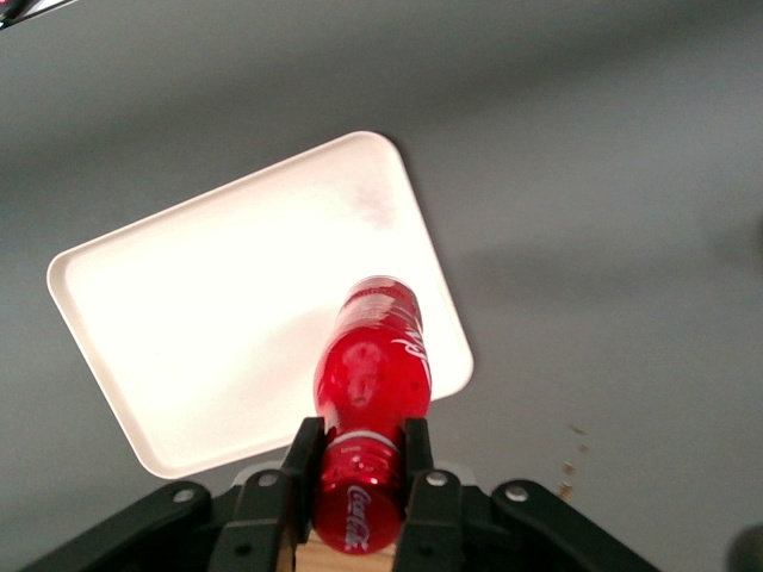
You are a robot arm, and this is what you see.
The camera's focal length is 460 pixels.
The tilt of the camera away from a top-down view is 13°.
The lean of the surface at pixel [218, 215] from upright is 90°.
